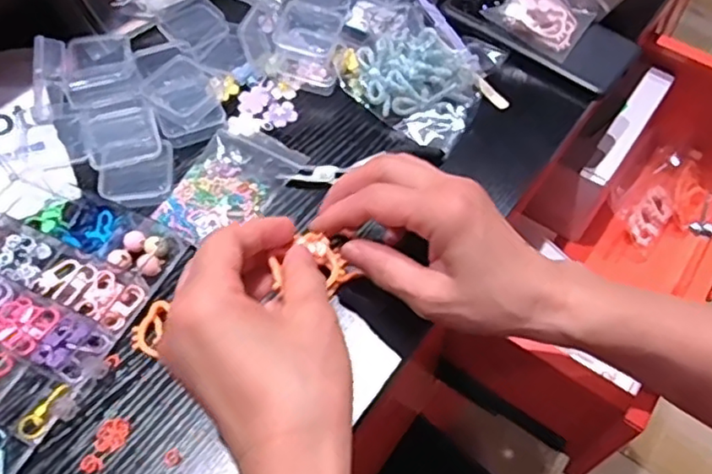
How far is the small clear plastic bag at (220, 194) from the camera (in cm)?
42.4
